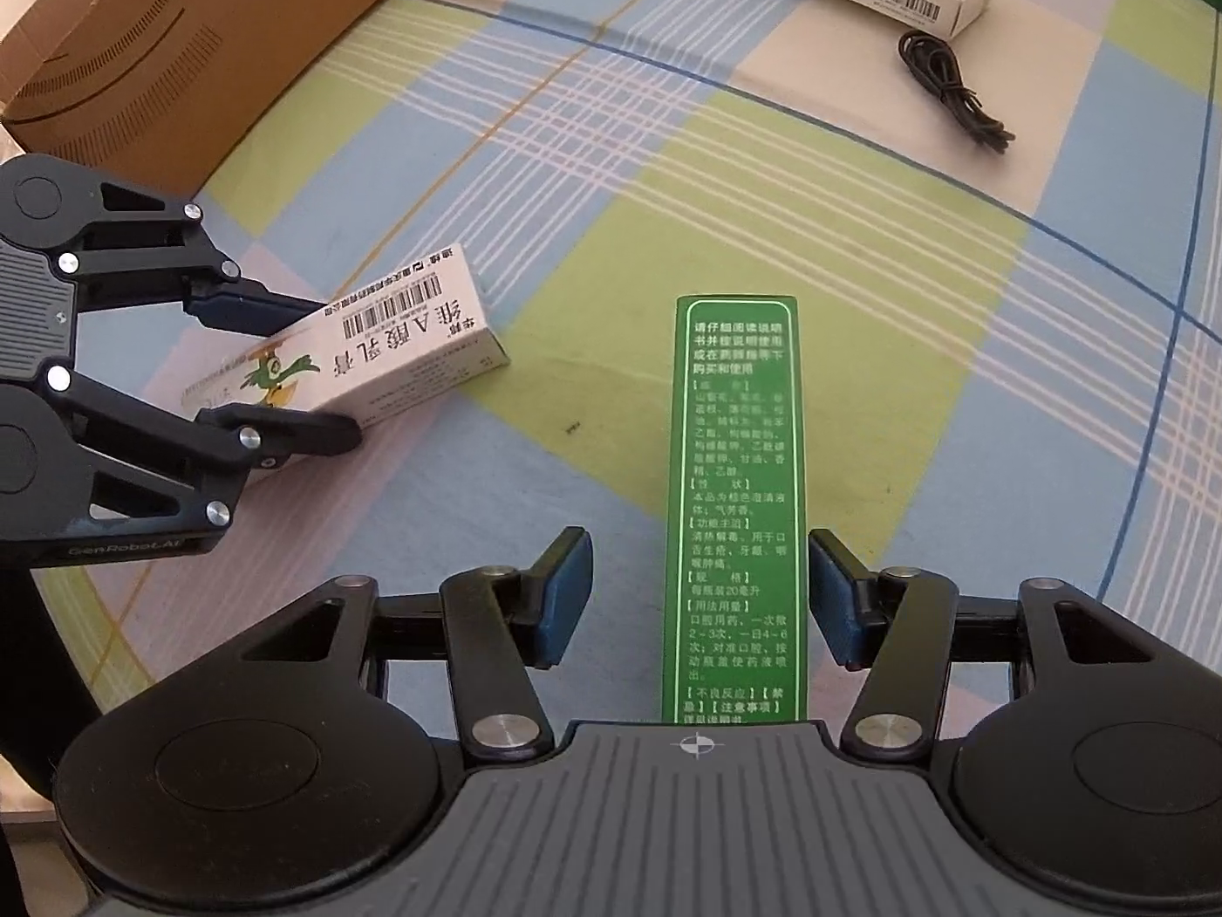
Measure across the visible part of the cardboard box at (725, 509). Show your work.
True size: about 2.6 cm
Edge pixels: (669, 508), (803, 512)
Apparent size = sqrt((803 - 669)^2 + (512 - 508)^2) = 134 px
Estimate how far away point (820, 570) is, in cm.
11.1
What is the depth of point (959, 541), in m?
0.186
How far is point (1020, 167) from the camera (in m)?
0.242
